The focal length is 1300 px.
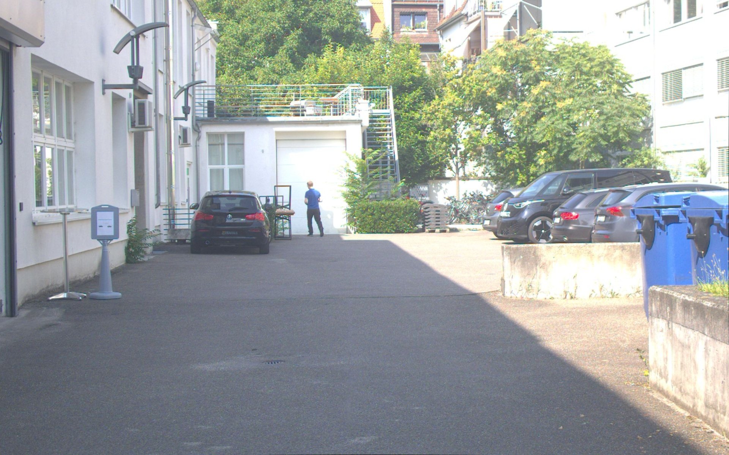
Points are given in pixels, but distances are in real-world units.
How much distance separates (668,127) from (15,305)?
39959 mm

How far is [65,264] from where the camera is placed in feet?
57.2

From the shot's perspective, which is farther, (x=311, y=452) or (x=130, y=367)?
(x=130, y=367)

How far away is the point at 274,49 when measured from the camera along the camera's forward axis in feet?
241

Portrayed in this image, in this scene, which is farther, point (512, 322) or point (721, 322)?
point (512, 322)

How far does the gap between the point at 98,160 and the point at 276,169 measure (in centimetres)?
2375

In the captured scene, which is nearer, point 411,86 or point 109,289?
point 109,289

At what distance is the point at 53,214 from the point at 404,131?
34.4 m

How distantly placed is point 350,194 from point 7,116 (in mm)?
30575

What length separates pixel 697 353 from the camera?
26.6 ft

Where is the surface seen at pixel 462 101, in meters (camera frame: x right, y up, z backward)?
(3.93, 4.72, -51.03)

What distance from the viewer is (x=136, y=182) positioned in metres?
24.6

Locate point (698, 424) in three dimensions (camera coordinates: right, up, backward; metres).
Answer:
(2.08, -1.24, -8.05)

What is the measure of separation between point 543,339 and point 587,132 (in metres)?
37.3

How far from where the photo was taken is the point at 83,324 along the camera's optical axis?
50.4ft

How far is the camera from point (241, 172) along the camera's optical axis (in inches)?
1777

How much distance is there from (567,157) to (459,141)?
429cm

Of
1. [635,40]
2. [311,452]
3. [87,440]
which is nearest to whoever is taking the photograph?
[311,452]

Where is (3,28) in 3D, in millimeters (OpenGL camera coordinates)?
(-3621, 1949, -13130)

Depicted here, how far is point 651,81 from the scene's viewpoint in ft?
175

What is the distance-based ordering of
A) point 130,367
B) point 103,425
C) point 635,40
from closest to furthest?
point 103,425 → point 130,367 → point 635,40

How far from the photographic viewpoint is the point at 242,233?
94.5ft

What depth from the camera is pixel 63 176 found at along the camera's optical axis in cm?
1930
